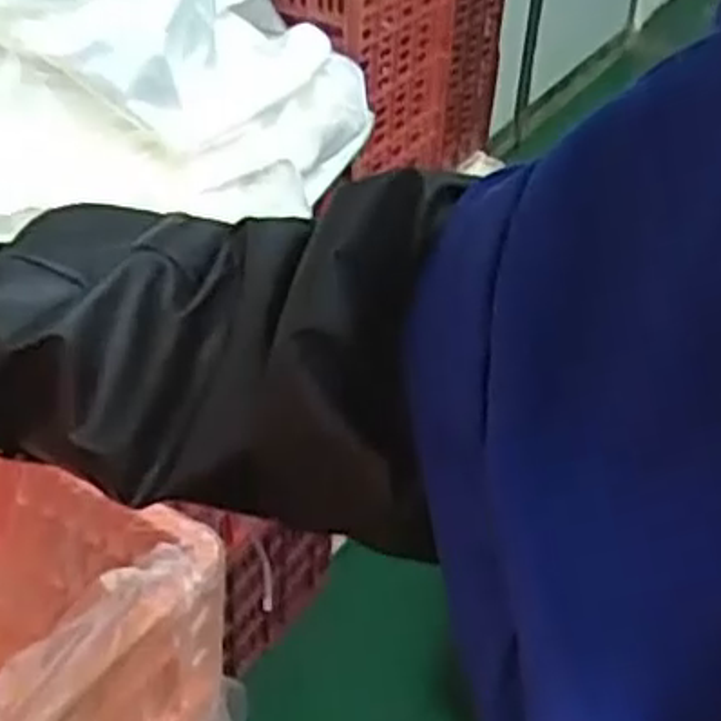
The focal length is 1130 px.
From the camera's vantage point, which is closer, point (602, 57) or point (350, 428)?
point (350, 428)

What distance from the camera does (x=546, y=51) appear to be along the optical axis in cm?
259.6

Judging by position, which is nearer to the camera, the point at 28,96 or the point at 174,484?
the point at 174,484

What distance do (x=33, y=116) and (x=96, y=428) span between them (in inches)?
24.37

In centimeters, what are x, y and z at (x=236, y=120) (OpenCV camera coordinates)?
(-10.8, -20.9, 97.1)

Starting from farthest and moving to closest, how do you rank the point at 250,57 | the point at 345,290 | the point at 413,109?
the point at 413,109 > the point at 250,57 > the point at 345,290

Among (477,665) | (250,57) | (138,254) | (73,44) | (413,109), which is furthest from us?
(413,109)

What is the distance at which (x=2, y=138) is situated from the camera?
2.938ft

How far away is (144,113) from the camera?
914mm

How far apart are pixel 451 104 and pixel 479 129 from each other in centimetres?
14.4

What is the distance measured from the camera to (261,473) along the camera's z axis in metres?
0.37

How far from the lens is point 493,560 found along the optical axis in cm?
29.2

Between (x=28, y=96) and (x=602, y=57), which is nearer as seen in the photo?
(x=28, y=96)

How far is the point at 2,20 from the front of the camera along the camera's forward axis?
0.86 meters

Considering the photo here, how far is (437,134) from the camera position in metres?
1.50

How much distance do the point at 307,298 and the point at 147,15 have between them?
0.61m

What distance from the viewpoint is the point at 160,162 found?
3.137ft

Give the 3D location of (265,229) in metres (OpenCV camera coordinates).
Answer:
(-0.032, -0.044, 0.376)

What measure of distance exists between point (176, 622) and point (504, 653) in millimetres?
375

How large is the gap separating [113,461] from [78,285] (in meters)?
0.06

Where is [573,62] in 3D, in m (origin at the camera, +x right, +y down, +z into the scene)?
(0.517, -0.724, 2.720)

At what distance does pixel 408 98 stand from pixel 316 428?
3.482ft

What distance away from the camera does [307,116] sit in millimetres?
1028
